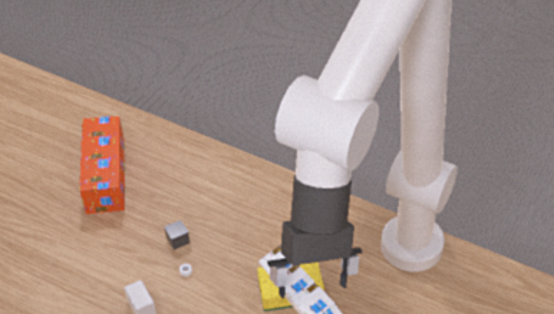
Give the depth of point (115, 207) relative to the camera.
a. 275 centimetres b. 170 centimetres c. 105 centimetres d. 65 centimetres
b
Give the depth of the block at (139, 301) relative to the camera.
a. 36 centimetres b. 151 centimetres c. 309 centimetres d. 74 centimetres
b
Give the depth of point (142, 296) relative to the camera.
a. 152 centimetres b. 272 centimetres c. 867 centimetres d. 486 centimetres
a
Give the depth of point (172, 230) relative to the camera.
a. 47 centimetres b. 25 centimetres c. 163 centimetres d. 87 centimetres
c
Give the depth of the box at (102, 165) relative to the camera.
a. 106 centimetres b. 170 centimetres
b
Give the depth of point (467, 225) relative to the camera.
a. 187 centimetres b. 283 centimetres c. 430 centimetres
b
